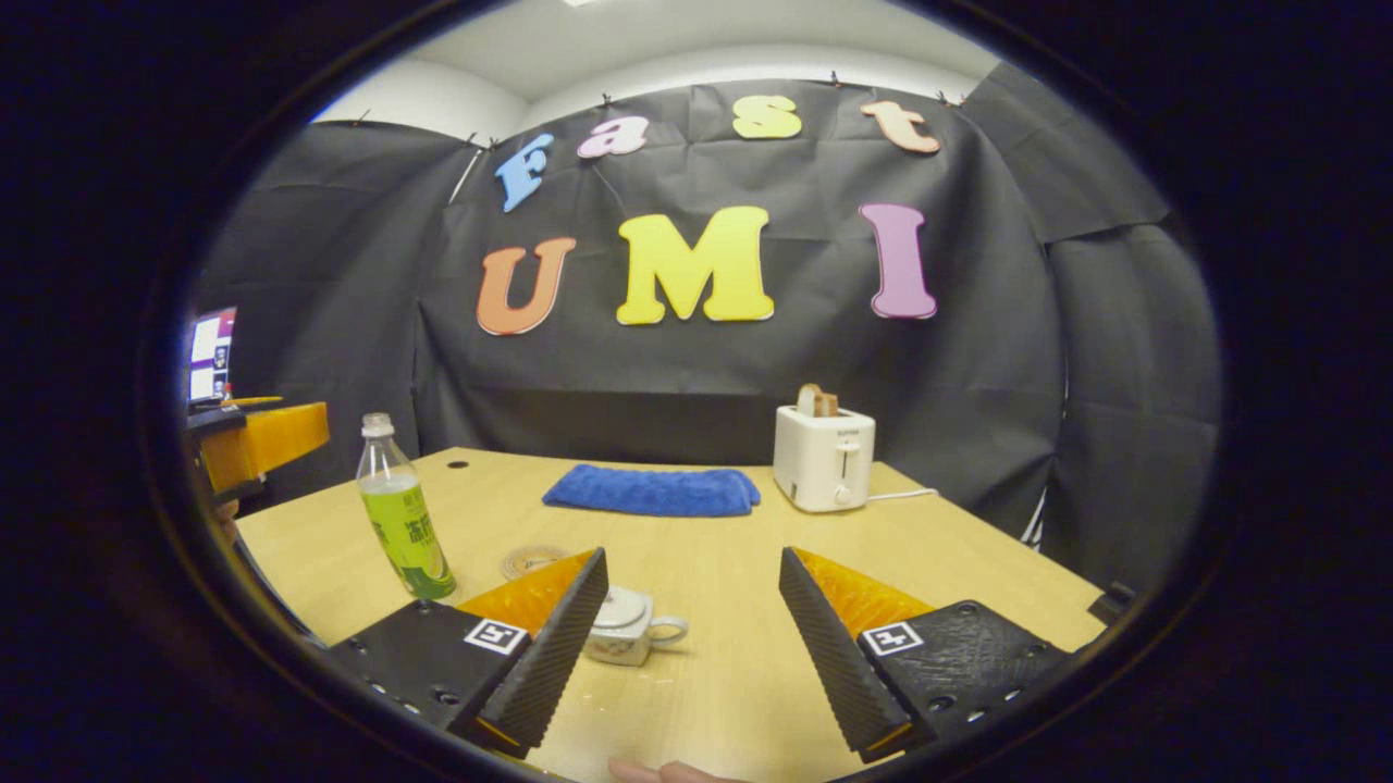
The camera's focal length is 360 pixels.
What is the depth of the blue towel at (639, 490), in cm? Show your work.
Physical size ≈ 37.6 cm
Edge pixels: (552, 488), (759, 494)
Apparent size = √((759 - 552)² + (494 - 488)²) = 207 px
Depth = focal length × physical size / apparent size = 360 × 37.6 / 207 = 65.4 cm
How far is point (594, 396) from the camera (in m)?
0.833
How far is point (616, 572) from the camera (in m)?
0.380
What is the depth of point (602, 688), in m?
0.191
